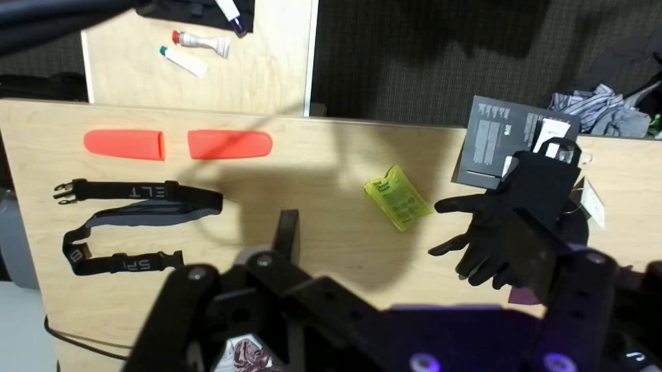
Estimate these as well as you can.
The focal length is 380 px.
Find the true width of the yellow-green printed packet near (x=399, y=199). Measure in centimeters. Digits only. 5.8
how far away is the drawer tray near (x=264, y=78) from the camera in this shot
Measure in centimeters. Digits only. 58.9
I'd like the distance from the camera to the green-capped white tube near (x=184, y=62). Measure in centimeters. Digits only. 57.5
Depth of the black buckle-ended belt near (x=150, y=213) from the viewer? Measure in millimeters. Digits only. 563
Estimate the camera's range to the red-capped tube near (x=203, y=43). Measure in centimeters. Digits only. 55.8
